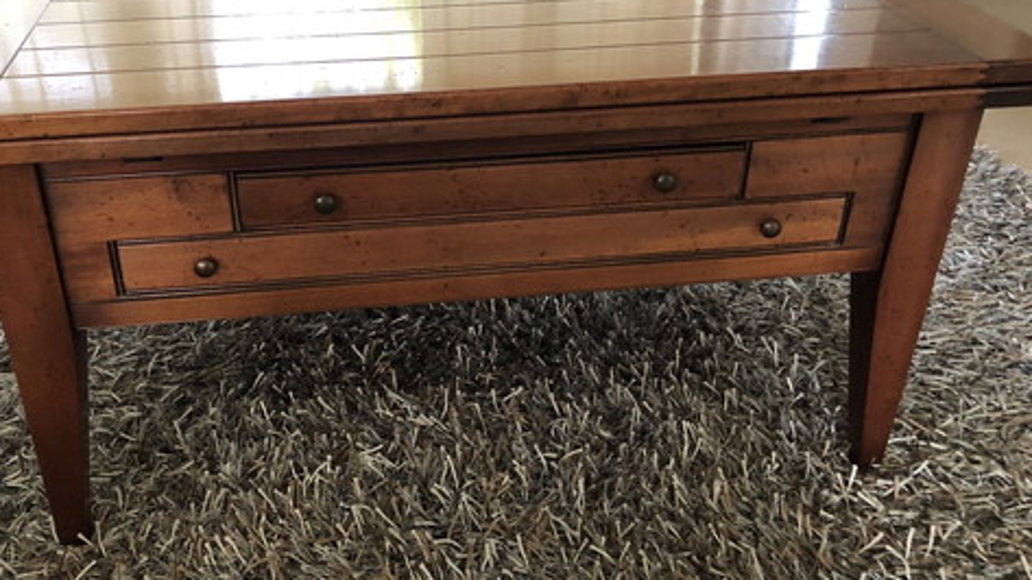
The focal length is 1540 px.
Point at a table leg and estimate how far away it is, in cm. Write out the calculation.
Location: (38, 332)
Edges: (3, 171), (81, 533)
Span in the image = sqrt((81 - 3)**2 + (533 - 171)**2) = 370 px
Actual span ~ 32.3 cm
Distance from the camera = focal length * actual span / span in the image = 1540 * 32.3 / 370 = 134.4 cm
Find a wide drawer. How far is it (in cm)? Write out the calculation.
Location: (470, 243)
Edges: (116, 269), (843, 216)
Span in the image = sqrt((843 - 116)**2 + (269 - 216)**2) = 729 px
Actual span ~ 65.3 cm
Distance from the camera = focal length * actual span / span in the image = 1540 * 65.3 / 729 = 137.9 cm
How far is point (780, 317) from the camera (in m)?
1.725
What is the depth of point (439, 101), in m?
1.271
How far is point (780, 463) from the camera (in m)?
1.516
